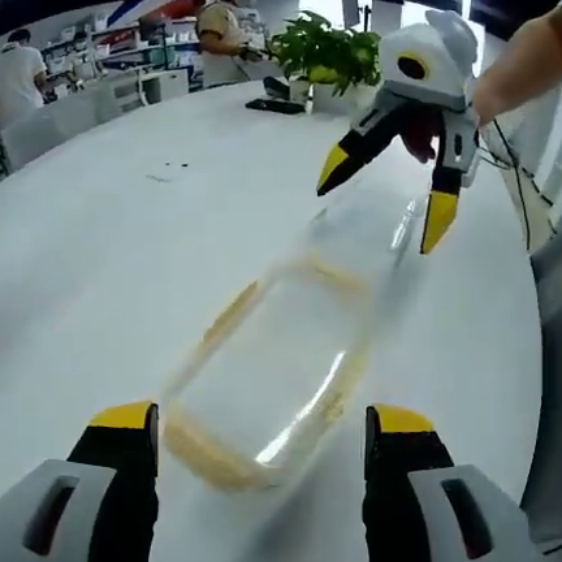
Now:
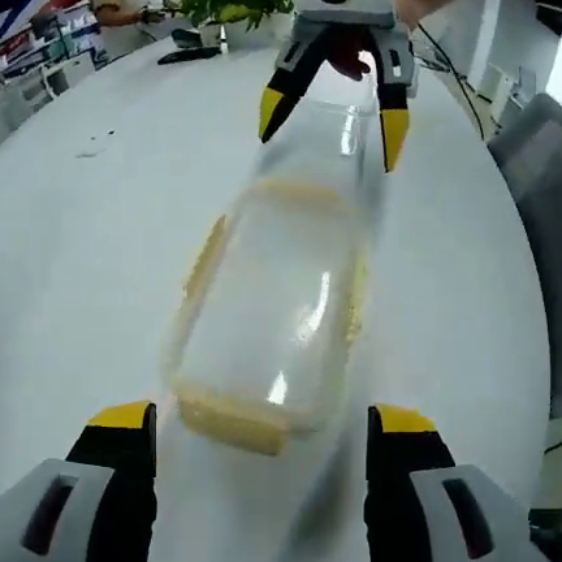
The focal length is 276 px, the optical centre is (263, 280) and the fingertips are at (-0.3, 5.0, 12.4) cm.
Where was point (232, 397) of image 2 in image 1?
[214, 436]
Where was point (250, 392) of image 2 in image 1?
[231, 438]
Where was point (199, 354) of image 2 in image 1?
[201, 392]
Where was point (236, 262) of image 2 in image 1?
[255, 327]
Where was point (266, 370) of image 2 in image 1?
[251, 424]
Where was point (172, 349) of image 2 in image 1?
[177, 379]
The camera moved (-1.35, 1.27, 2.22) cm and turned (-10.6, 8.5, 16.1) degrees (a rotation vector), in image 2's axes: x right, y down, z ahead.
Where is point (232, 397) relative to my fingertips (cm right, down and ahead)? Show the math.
In image 1: (214, 436)
Lens distortion: too large to triangulate
Depth ≈ 15.3 cm
Right of the camera ≈ -1.8 cm
Down from the camera ≈ 6.9 cm
From the fingertips = (right, down, depth) - fingertips = (-1.8, 6.9, 15.3) - (-0.3, 5.0, 12.4) = (-1.5, 1.9, 2.9) cm
If I closed now, would that point be between the fingertips? no
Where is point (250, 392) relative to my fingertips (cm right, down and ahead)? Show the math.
In image 1: (231, 438)
Lens distortion: too large to triangulate
Depth ≈ 15.4 cm
Right of the camera ≈ -0.8 cm
Down from the camera ≈ 6.7 cm
From the fingertips = (right, down, depth) - fingertips = (-0.8, 6.7, 15.4) - (-0.3, 5.0, 12.4) = (-0.5, 1.7, 3.0) cm
If I closed now, would that point be between the fingertips? no
